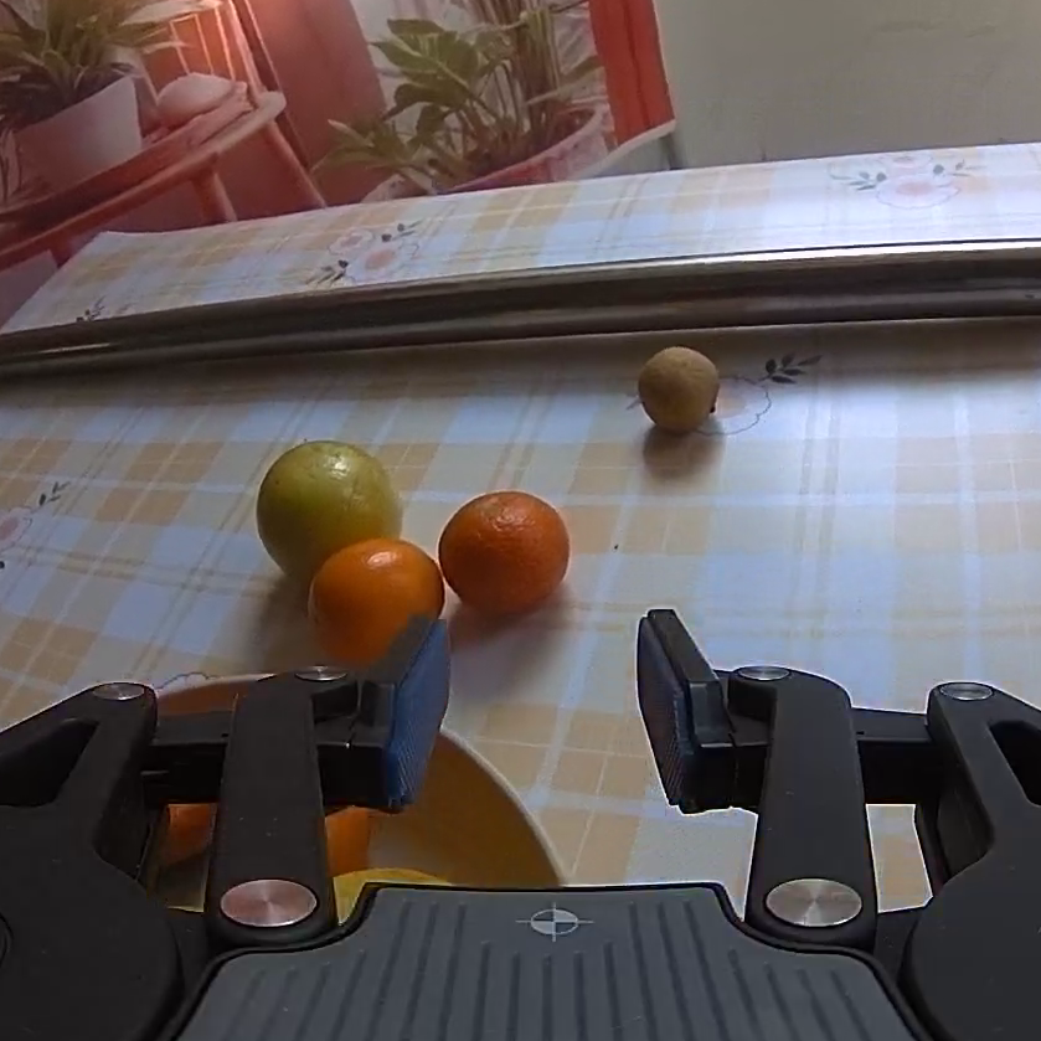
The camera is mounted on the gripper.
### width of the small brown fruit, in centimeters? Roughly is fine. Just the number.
3

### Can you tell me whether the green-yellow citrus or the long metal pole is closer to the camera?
green-yellow citrus

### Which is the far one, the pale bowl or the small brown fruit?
small brown fruit

